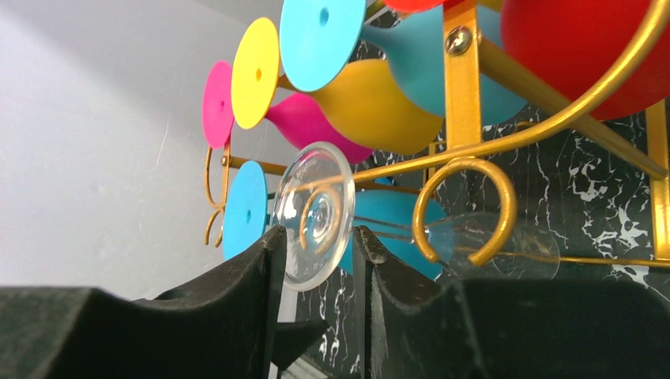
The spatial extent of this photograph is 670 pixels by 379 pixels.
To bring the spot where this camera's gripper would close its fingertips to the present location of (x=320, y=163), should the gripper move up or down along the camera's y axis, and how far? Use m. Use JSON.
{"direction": "up", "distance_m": 0.031}

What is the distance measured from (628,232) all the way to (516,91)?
294 mm

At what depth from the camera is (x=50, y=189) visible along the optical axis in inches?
22.47

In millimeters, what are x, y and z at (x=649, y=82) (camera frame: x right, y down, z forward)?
(163, -57, 176)

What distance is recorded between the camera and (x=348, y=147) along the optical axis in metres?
0.357

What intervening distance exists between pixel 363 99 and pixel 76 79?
0.596m

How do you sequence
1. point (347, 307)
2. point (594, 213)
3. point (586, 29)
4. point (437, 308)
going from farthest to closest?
point (347, 307)
point (594, 213)
point (586, 29)
point (437, 308)

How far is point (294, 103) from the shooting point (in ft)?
1.067

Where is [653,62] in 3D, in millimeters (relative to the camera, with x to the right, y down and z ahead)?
(157, -64, 167)

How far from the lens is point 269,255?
0.110 meters

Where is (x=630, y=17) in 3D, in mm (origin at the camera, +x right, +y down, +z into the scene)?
(130, -77, 150)

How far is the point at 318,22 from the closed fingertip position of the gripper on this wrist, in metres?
0.109

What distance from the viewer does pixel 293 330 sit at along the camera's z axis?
39.6 centimetres

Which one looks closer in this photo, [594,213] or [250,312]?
[250,312]

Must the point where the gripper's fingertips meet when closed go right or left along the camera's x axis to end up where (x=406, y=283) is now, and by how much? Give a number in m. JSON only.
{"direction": "right", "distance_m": 0.025}

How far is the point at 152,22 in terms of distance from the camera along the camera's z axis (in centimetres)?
66.8

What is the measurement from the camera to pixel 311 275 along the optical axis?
14.7cm

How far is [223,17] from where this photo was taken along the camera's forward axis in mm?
749

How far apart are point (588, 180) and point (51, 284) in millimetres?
790

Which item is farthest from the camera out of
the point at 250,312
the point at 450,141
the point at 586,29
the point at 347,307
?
the point at 347,307

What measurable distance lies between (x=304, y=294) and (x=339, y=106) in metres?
0.583

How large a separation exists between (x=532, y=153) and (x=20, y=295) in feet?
1.533

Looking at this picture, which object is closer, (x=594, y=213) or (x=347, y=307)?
(x=594, y=213)

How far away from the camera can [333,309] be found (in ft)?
2.229

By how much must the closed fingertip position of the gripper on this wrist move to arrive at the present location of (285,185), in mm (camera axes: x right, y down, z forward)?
(-18, -22, 28)

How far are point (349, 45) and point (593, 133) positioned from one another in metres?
0.139

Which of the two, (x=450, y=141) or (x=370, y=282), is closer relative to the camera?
(x=370, y=282)
